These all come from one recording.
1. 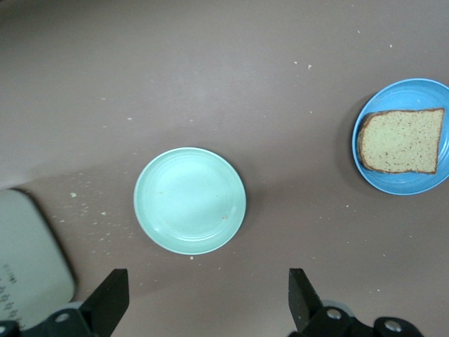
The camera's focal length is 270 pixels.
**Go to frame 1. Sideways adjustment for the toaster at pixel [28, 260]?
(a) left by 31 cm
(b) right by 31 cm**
a

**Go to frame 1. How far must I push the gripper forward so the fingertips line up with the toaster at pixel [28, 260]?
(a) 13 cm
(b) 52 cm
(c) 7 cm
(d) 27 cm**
d

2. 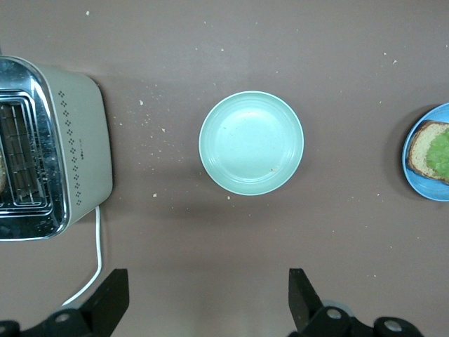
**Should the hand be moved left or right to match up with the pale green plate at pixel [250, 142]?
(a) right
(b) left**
a

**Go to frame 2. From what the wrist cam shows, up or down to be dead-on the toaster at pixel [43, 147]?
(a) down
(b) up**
b

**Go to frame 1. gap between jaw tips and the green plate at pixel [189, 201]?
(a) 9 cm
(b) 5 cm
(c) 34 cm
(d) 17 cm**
c

